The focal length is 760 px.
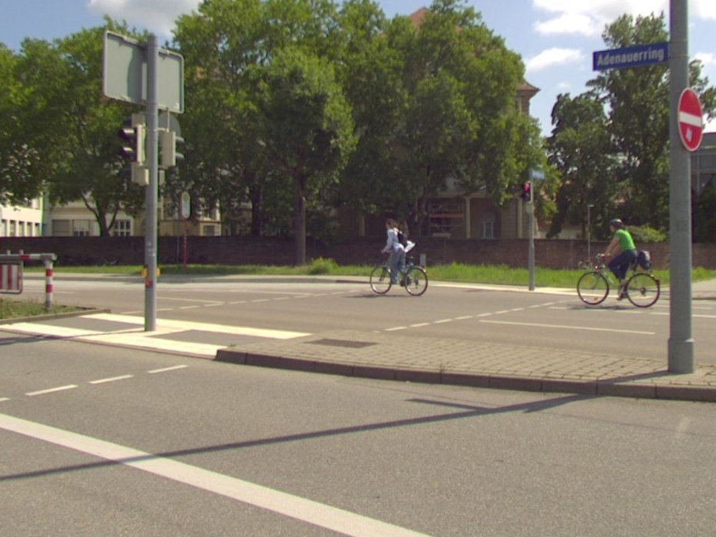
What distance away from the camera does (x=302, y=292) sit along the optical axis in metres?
22.3

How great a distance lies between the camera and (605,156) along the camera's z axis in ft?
229

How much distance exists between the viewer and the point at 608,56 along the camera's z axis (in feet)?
25.3

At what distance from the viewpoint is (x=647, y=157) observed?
6793 centimetres

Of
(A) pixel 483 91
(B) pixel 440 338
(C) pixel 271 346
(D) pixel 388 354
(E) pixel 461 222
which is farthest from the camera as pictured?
(E) pixel 461 222

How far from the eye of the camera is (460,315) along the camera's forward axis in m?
14.7

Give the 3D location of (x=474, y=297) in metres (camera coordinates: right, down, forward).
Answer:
(3.03, 0.71, 19.75)

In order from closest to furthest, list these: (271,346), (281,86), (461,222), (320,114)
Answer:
(271,346), (320,114), (281,86), (461,222)

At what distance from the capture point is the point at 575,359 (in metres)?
8.26

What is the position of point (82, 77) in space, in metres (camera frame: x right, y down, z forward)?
(-21.26, -14.37, 58.50)

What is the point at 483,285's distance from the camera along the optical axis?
83.1 ft

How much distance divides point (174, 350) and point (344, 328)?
3.40 m

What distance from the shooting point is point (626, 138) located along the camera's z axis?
70.6 m

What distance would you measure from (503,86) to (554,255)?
12.4m

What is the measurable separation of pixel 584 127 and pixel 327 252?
3331cm

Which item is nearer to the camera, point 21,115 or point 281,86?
point 281,86

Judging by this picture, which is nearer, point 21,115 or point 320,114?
point 320,114

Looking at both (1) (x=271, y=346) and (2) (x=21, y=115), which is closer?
(1) (x=271, y=346)

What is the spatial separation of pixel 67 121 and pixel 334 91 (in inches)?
1168

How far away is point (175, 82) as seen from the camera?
1269 centimetres

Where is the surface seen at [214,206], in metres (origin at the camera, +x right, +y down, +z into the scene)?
(-9.71, -4.04, 51.60)

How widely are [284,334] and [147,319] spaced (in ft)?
13.2

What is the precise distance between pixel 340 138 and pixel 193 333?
2304 cm
